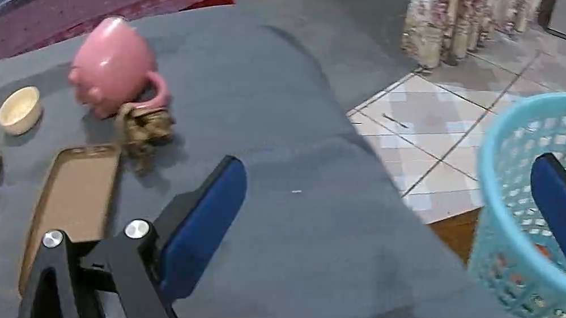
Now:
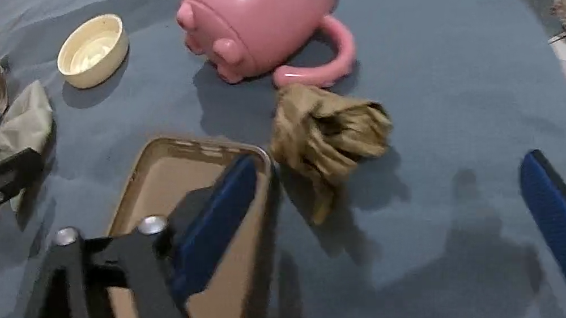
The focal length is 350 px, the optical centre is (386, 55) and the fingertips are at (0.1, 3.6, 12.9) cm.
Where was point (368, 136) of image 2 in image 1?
[160, 125]
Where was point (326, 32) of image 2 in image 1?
[151, 82]
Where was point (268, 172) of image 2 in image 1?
[117, 154]
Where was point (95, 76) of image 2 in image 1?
[24, 124]
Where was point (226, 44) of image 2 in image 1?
[95, 90]
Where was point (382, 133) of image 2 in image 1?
[167, 123]
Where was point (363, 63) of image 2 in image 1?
[174, 97]
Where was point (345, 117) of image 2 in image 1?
[149, 117]
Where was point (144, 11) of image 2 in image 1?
[50, 83]
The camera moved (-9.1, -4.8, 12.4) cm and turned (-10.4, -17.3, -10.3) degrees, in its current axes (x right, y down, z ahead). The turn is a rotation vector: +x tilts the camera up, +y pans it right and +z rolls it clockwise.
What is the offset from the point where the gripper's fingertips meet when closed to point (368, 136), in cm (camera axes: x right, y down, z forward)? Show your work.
Match in image 1: (160, 125)
Lens distortion: too large to triangulate
Depth ≈ 13.9 cm
Right of the camera = (x - centre x) · depth / focal length = (368 - 386) · 13.9 / 350 = -0.7 cm
Down from the camera = (y - centre y) · depth / focal length = (136 - 55) · 13.9 / 350 = 3.2 cm
From the fingertips = (right, down, depth) - fingertips = (-0.7, 3.2, 13.9) - (0.1, 3.6, 12.9) = (-0.8, -0.4, 1.0) cm
If I closed now, would that point be between the fingertips? maybe
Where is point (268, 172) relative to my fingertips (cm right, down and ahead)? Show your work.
Match in image 1: (117, 154)
Lens distortion: too large to triangulate
Depth ≈ 13.9 cm
Right of the camera ≈ -5.1 cm
Down from the camera ≈ 5.1 cm
From the fingertips = (right, down, depth) - fingertips = (-5.1, 5.1, 13.9) - (0.1, 3.6, 12.9) = (-5.2, 1.5, 1.0) cm
If I closed now, would that point be between the fingertips? no
